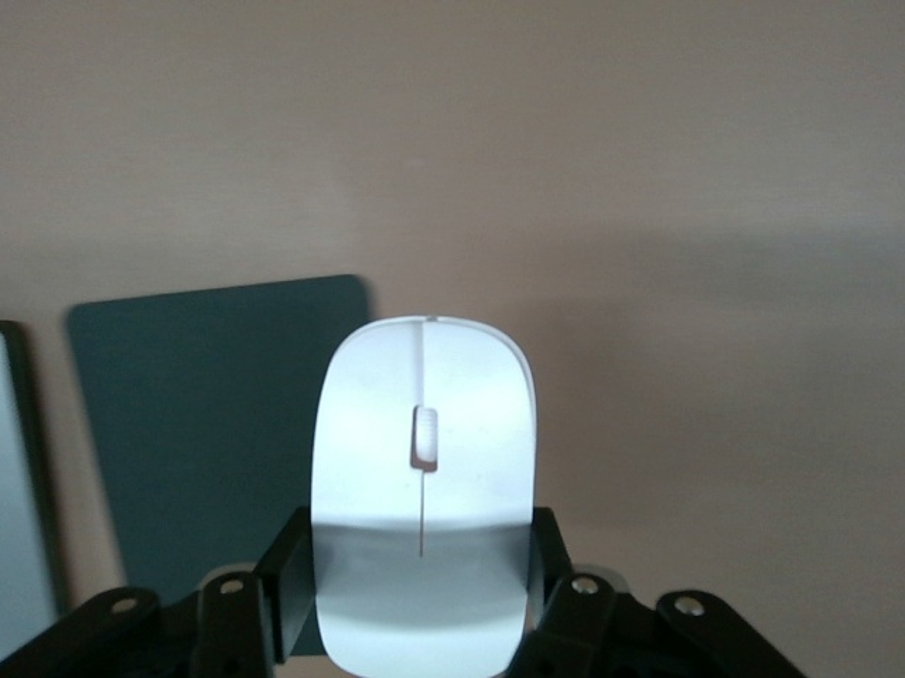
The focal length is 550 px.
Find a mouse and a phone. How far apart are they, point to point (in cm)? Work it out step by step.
Mouse: at (426, 430), depth ≈ 13.6 cm
Phone: at (33, 585), depth ≈ 30.0 cm
Gap in the image plane ≈ 25.2 cm
Depth gap = 30.0 - 13.6 = 16.4 cm
Straight-line distance = √(gap in the image plane² + depth gap²) = √(25.2² + 16.4²) = 30.1 cm
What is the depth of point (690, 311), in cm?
26.0
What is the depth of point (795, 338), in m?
0.26
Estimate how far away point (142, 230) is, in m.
0.27
